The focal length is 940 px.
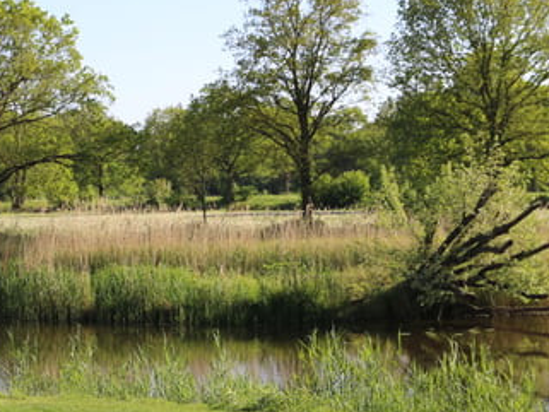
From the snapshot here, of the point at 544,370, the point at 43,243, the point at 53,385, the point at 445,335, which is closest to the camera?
the point at 53,385

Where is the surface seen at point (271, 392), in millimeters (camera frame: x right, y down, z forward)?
(-41, 2236, 11107)

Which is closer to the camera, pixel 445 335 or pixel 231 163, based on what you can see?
pixel 445 335

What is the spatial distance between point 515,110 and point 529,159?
6.15ft

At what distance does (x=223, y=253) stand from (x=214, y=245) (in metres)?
0.43

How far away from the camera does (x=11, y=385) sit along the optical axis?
39.6 feet

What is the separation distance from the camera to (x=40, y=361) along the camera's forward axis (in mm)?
15826

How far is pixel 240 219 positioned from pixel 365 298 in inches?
494

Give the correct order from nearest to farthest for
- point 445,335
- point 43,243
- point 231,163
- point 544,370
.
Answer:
point 544,370 → point 445,335 → point 43,243 → point 231,163

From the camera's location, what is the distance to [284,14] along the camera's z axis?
33386mm

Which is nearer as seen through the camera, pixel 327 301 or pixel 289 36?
pixel 327 301

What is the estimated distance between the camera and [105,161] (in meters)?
33.0

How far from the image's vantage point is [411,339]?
58.8 ft

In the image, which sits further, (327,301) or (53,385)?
(327,301)

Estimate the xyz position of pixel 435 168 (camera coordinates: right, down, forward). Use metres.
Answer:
(5.89, -1.35, 34.67)

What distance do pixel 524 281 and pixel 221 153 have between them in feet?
58.1

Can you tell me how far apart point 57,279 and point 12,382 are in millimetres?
9355

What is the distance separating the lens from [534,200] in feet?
66.5

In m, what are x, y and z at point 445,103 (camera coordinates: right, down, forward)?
(6.32, -3.76, 35.17)

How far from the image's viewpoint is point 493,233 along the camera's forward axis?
63.8 ft

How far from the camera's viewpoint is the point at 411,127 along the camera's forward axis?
115 ft

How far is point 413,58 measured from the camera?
34917mm

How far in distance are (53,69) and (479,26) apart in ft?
49.7
